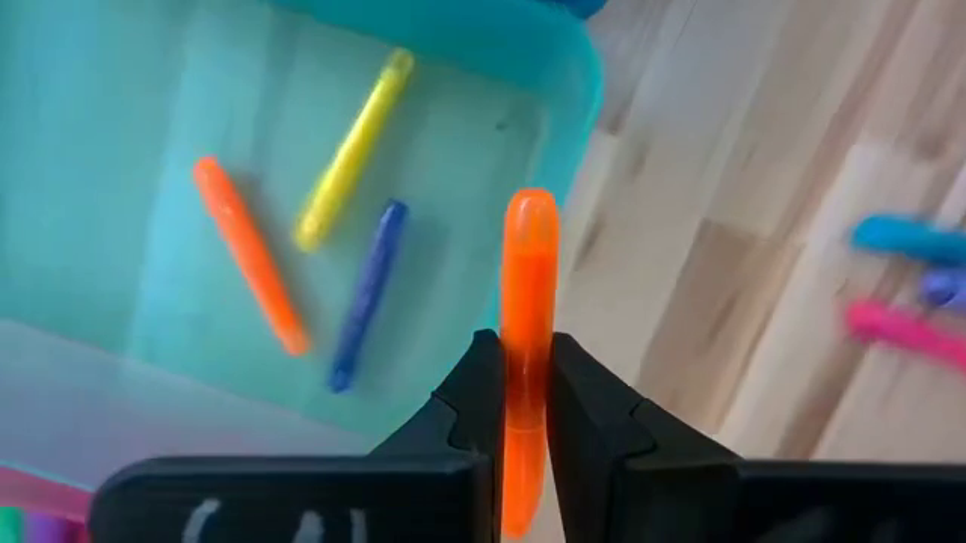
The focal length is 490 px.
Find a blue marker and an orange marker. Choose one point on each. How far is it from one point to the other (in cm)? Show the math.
Blue marker: pixel (367, 291), depth ~ 19.9 cm
Orange marker: pixel (527, 287), depth ~ 8.8 cm
Gap in the image plane ~ 5.6 cm
Depth gap = 19.9 - 8.8 = 11.1 cm
Distance = sqrt(gap in the image plane**2 + depth gap**2) = sqrt(5.6**2 + 11.1**2) = 12.4 cm
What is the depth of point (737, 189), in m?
0.192
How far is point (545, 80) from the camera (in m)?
0.183
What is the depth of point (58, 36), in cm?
19.2
